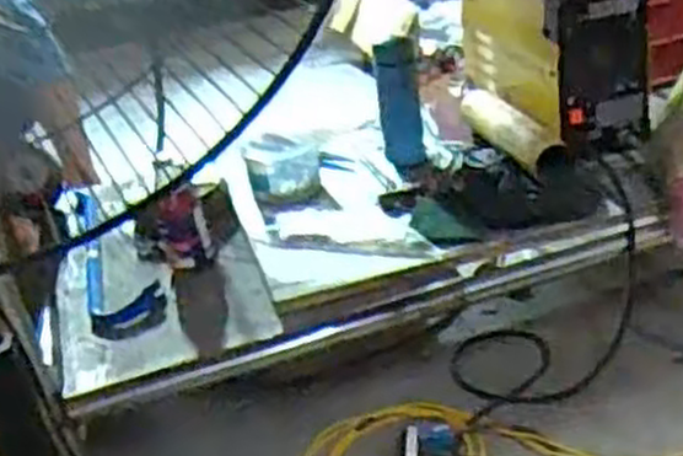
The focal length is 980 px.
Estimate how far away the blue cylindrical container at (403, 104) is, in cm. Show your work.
Opposite edges: (393, 37), (406, 170)
Real size ≈ 21.3 cm
Size in pixels = √((406 − 393)² + (170 − 37)²) = 134 px
Depth = focal length × real size / size in pixels = 980 × 21.3 / 134 = 155.8 cm
